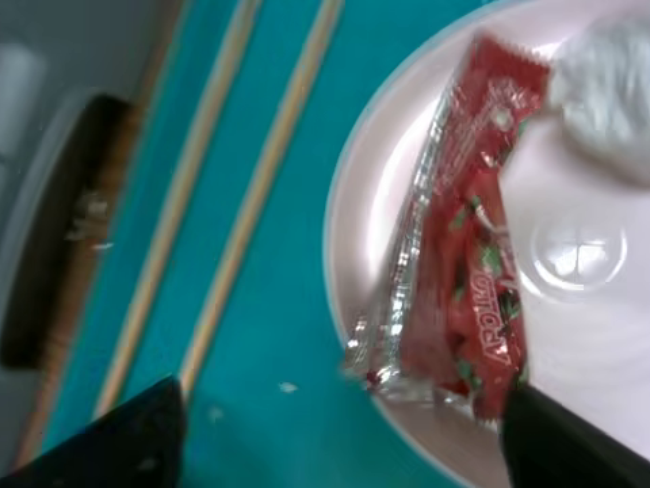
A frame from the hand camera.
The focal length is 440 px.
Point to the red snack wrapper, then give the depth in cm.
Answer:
(462,244), 15.9cm
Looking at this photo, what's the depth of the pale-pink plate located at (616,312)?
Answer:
15.3cm from the camera.
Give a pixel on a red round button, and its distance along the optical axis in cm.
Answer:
I'd need a view that shows the red round button, and this one doesn't.
